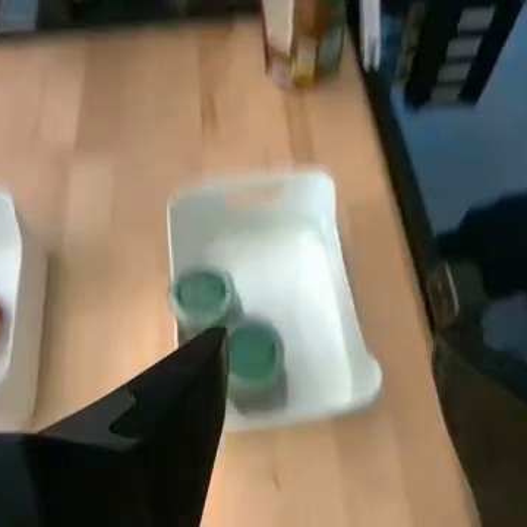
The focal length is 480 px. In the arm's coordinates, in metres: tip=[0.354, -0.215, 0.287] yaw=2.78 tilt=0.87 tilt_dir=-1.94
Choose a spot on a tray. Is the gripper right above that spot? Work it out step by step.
Tray: at (253, 224)
Going straight down, the gripper lands at: (291, 483)
Gap right in the picture ≈ -0.031 m
Gap up in the picture ≈ 0.223 m
Picture right, in the arm's axes = (cos(yaw), sin(yaw)) = (cos(2.78), sin(2.78)) = (-0.935, 0.354)
Picture up, in the arm's axes = (-sin(yaw), cos(yaw)) = (-0.354, -0.935)
Move = gap right · picture right + gap up · picture up = -0.031 · (-0.935, 0.354) + 0.223 · (-0.354, -0.935) = (-0.050, -0.219) m
New position = tip + move = (0.354, -0.215) + (-0.050, -0.219) = (0.304, -0.434) m
Length of the move = √((-0.050)² + (-0.219)²) = 0.225 m
Lined up (within 0.02 m)? 0.225 ≥ 0.02, so no
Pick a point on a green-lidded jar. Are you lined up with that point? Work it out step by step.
Green-lidded jar: at (258, 381)
Going straight down, the gripper lands at: (291, 483)
Gap right in the picture ≈ -0.022 m
Gap up in the picture ≈ 0.046 m
Picture right, in the arm's axes = (cos(yaw), sin(yaw)) = (cos(2.78), sin(2.78)) = (-0.935, 0.354)
Picture up, in the arm's axes = (-sin(yaw), cos(yaw)) = (-0.354, -0.935)
Move = gap right · picture right + gap up · picture up = -0.022 · (-0.935, 0.354) + 0.046 · (-0.354, -0.935) = (0.004, -0.051) m
New position = tip + move = (0.354, -0.215) + (0.004, -0.051) = (0.358, -0.266) m
Length of the move = √(0.004² + (-0.051)²) = 0.051 m
Lined up (within 0.02 m)? 0.051 ≥ 0.02, so no
